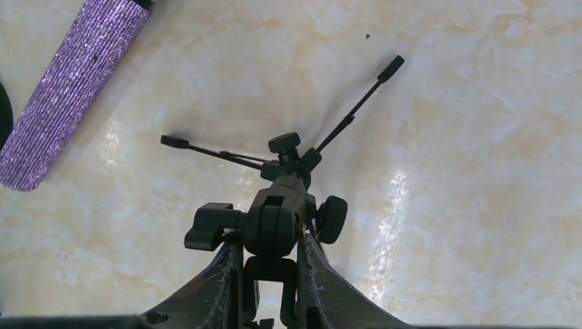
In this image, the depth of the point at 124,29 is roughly twenty-nine centimetres.
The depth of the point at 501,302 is thirty-two centimetres.
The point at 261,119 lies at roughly thirty-two centimetres from the camera.
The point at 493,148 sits thirty-one centimetres from the camera.
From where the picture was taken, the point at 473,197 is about thirty-one centimetres away.
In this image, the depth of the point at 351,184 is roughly thirty-two centimetres.
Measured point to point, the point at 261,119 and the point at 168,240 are thirteen centimetres apart.
